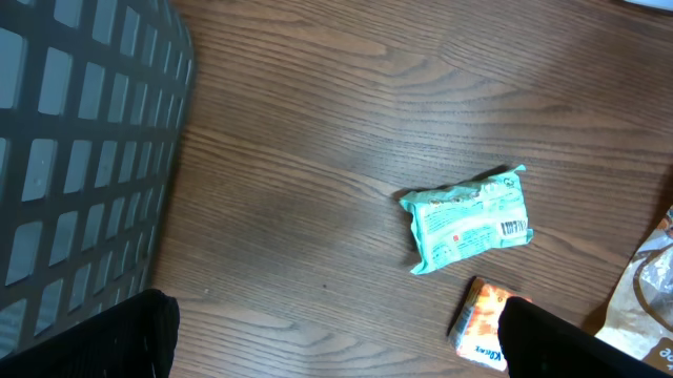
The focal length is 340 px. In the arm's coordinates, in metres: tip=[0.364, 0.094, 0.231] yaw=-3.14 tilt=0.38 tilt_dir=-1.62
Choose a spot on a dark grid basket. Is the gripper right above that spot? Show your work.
Dark grid basket: at (97, 54)
Where the gripper would land: (331, 204)
Offset right in the picture ~ -0.110 m
Offset up in the picture ~ 0.090 m
Picture right, in the arm's axes = (cos(yaw), sin(yaw)) = (cos(-3.14), sin(-3.14)) = (-1.000, -0.002)
Picture up, in the arm's axes = (-sin(yaw), cos(yaw)) = (0.002, -1.000)
Move = offset right * picture right + offset up * picture up = -0.110 * (-1.000, -0.002) + 0.090 * (0.002, -1.000) = (0.110, -0.090) m
New position = tip + move = (0.364, 0.094) + (0.110, -0.090) = (0.474, 0.004) m
Distance to move = sqrt(0.110**2 + (-0.090)**2) = 0.142 m
Lined up (within 0.02 m)? 0.142 >= 0.02, so no
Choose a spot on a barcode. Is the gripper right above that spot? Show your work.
Barcode: at (512, 227)
Where the gripper would land: (331, 204)
Offset right in the picture ~ 0.170 m
Offset up in the picture ~ -0.017 m
Picture right, in the arm's axes = (cos(yaw), sin(yaw)) = (cos(-3.14), sin(-3.14)) = (-1.000, -0.002)
Picture up, in the arm's axes = (-sin(yaw), cos(yaw)) = (0.002, -1.000)
Move = offset right * picture right + offset up * picture up = 0.170 * (-1.000, -0.002) + (-0.017) * (0.002, -1.000) = (-0.170, 0.017) m
New position = tip + move = (0.364, 0.094) + (-0.170, 0.017) = (0.194, 0.111) m
Distance to move = sqrt((-0.170)**2 + 0.017**2) = 0.171 m
Lined up (within 0.02 m)? 0.171 >= 0.02, so no
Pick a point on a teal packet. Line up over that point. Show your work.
Teal packet: at (470, 216)
Where the gripper would land: (331, 204)
Offset right in the picture ~ 0.127 m
Offset up in the picture ~ -0.007 m
Picture right, in the arm's axes = (cos(yaw), sin(yaw)) = (cos(-3.14), sin(-3.14)) = (-1.000, -0.002)
Picture up, in the arm's axes = (-sin(yaw), cos(yaw)) = (0.002, -1.000)
Move = offset right * picture right + offset up * picture up = 0.127 * (-1.000, -0.002) + (-0.007) * (0.002, -1.000) = (-0.127, 0.007) m
New position = tip + move = (0.364, 0.094) + (-0.127, 0.007) = (0.237, 0.101) m
Distance to move = sqrt((-0.127)**2 + 0.007**2) = 0.127 m
Lined up to begin with (within 0.02 m)? 0.127 >= 0.02, so no
